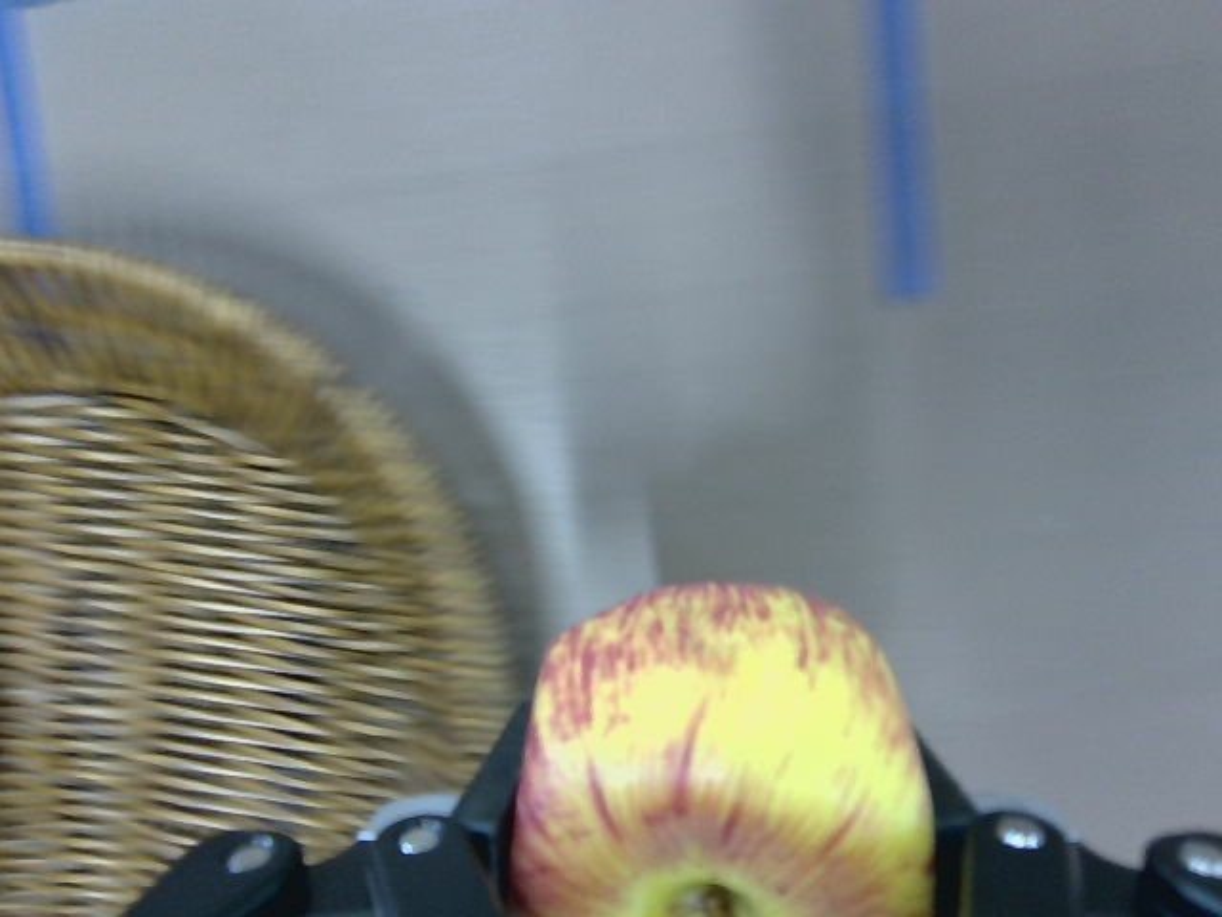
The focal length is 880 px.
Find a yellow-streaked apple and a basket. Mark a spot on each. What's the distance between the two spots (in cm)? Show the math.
Yellow-streaked apple: at (722, 755), depth ≈ 10.9 cm
Basket: at (252, 631), depth ≈ 23.8 cm
Gap across the image ≈ 11.2 cm
Depth gap = 23.8 - 10.9 = 12.9 cm
Straight-line distance = √(gap across the image² + depth gap²) = √(11.2² + 12.9²) = 17.1 cm
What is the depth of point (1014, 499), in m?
0.239
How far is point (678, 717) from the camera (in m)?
0.113
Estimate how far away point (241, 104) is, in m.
0.238
